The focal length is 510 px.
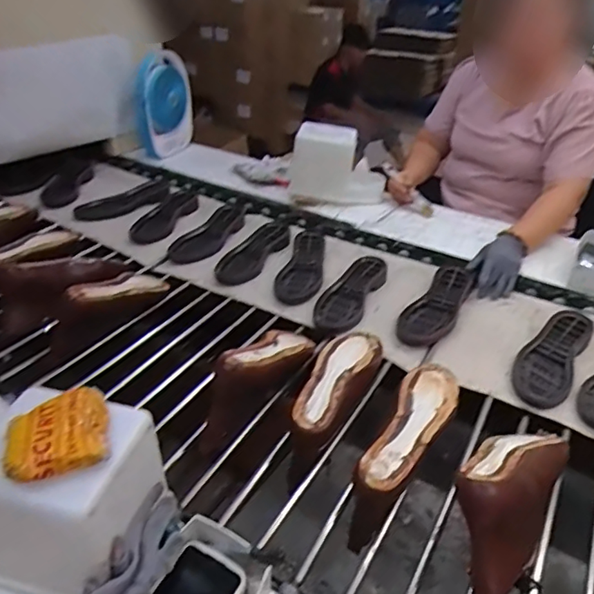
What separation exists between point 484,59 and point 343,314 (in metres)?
0.853

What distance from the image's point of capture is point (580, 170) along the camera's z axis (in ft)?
4.153

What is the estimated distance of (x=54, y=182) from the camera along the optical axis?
1.588 metres

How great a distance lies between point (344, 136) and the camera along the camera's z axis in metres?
1.383

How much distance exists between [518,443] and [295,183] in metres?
0.946

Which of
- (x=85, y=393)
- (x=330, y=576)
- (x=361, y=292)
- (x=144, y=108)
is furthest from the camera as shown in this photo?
(x=144, y=108)

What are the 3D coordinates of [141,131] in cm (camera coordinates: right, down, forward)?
(-54.4, -58.0, 179.8)

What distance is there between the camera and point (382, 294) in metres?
1.074

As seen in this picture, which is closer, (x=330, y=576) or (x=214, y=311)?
(x=330, y=576)

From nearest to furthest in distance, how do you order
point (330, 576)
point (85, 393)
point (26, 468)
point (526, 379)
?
point (26, 468) < point (85, 393) < point (330, 576) < point (526, 379)

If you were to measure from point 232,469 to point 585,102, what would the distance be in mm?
1166

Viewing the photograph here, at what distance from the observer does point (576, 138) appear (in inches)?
48.76

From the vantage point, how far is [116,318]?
959 millimetres

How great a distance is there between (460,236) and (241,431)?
2.583 ft

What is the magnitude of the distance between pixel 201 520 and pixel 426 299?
2.175ft

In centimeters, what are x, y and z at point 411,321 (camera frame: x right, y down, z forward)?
(22.4, 4.8, 100.3)

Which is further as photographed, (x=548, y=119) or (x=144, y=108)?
(x=144, y=108)

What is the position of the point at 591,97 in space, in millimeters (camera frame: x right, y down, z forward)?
(704, -476, 1229)

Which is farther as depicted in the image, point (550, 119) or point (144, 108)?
point (144, 108)

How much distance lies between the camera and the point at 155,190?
151.7 cm

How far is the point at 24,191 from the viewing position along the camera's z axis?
1518mm

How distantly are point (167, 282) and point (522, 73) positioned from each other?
1.108 meters

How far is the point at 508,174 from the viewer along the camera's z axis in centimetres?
131.4
